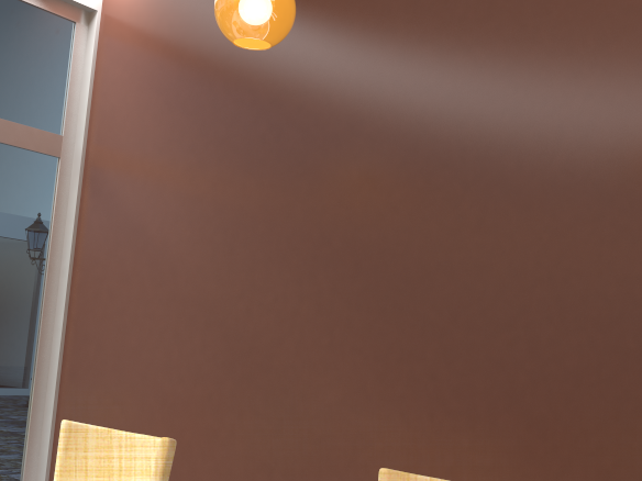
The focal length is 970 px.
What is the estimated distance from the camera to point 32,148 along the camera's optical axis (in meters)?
6.10

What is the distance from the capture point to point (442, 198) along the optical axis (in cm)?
464

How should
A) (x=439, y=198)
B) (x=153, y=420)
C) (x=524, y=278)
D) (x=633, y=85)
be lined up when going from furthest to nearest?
1. (x=153, y=420)
2. (x=439, y=198)
3. (x=524, y=278)
4. (x=633, y=85)

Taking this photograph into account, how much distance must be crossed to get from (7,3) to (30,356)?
2160 millimetres

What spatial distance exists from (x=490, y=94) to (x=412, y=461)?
1.75 metres

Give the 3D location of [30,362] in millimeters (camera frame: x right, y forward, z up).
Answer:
(-1794, 6107, -756)

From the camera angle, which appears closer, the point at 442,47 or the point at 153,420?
the point at 442,47

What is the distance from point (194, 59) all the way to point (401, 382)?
244cm

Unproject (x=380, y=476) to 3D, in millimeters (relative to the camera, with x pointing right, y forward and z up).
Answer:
(212, 3448, -831)

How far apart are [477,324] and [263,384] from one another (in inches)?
53.5

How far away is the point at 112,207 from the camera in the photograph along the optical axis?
6123 millimetres

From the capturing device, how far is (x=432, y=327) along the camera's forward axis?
4.58 m

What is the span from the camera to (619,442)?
12.6 ft

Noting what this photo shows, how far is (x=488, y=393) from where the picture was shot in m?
4.32

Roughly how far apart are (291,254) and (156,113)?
144 centimetres

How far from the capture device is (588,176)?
4.09 m

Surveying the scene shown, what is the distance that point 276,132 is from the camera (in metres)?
5.41

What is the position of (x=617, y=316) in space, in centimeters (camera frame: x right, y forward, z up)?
(120, 390, -31)

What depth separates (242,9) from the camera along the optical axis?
11.3 ft

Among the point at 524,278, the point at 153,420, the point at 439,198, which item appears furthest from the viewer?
the point at 153,420

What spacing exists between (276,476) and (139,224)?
5.94 feet

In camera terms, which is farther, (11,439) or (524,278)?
(11,439)

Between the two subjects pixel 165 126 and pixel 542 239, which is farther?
pixel 165 126
